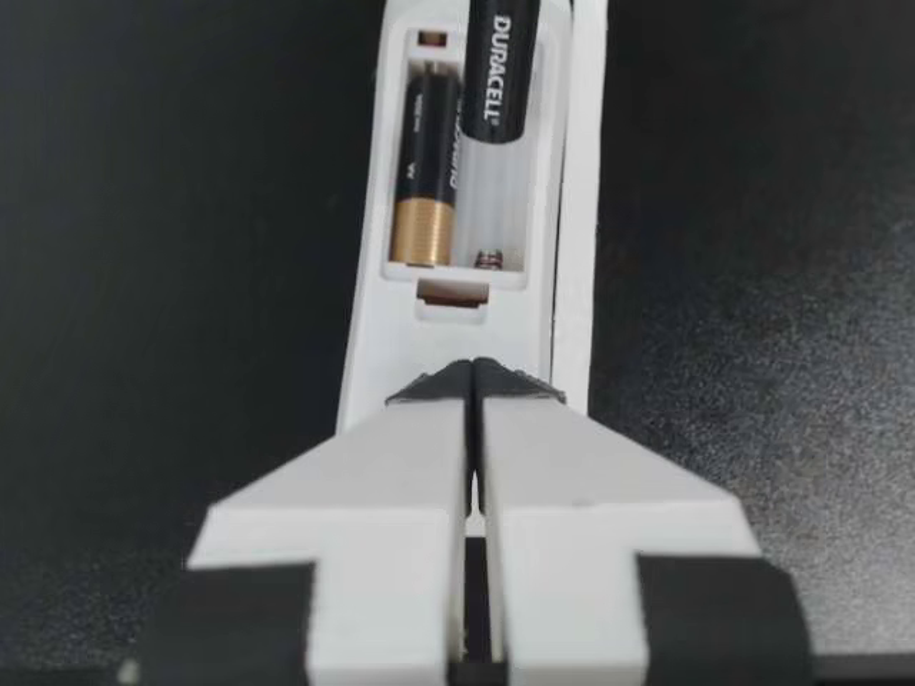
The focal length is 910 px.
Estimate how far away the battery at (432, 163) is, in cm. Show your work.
Physical span ≈ 1.4 cm
Edge pixels: (400, 161), (457, 166)
Span in pixels = √((457 − 400)² + (166 − 161)²) = 57 px
Depth = focal length × physical span ÷ span in pixels = 910 × 1.4 ÷ 57 = 22.4 cm
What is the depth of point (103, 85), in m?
0.243
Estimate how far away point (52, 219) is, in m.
0.237
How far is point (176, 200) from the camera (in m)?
0.238
